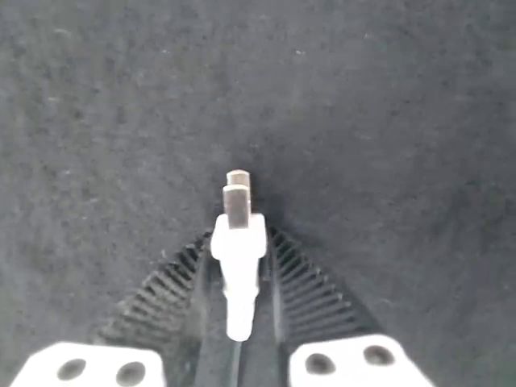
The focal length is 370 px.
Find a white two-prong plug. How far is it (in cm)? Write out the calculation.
Position in the image: (238, 234)
Edge pixels: (210, 250), (259, 259)
Span in pixels = sqrt((259 - 210)**2 + (259 - 250)**2) = 50 px
Real span ~ 1.5 cm
Depth = focal length * real span / span in pixels = 370 * 1.5 / 50 = 11.1 cm
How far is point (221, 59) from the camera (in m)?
0.098
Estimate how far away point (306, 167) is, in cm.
10.8
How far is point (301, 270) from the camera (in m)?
0.101
